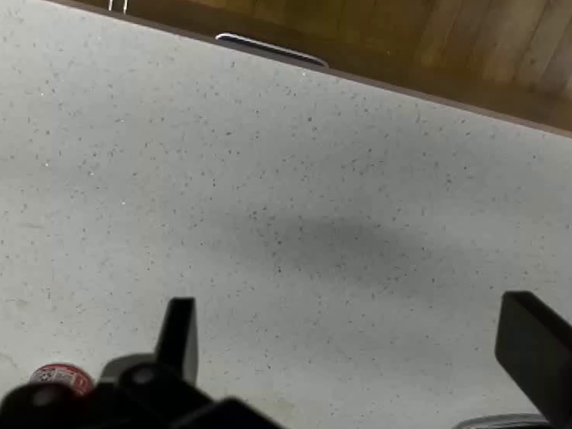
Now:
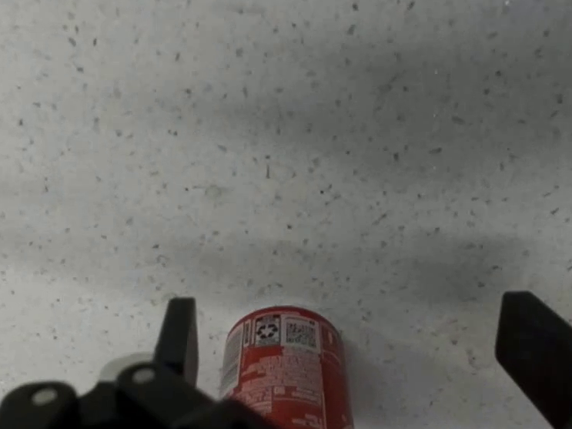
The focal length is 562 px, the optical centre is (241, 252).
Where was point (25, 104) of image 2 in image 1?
out of view
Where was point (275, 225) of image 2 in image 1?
[54, 321]
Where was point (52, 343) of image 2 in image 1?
out of view
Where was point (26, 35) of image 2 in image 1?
out of view
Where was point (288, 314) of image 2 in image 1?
[60, 368]
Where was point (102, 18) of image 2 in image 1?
out of view
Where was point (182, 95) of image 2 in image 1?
[4, 259]
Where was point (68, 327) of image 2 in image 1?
out of view
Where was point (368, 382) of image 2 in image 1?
hidden
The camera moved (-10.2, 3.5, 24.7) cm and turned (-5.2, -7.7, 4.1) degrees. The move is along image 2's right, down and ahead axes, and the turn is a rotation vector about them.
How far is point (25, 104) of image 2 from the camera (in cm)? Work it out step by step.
In image 1: out of view, so can't triangulate
Depth ≈ 21.7 cm
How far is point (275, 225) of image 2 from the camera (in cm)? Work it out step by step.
In image 1: (54, 321)
Lens distortion: small
Without the rotation = (54, 321) rotated by (5.2, 7.7, -4.1) degrees = (139, 278)
Parallax in x = 139 - 275 = -136 px
Pixels from centre = 139 - 241 = -102 px
Depth = (focal length * move right - pixels from centre * move ahead) / parallax = (562 * (-10.2) - (-102) * 24.7) / (-136) = (-5732.4 - (-2519.4)) / (-136) = -3213 / (-136) = 23.6 cm
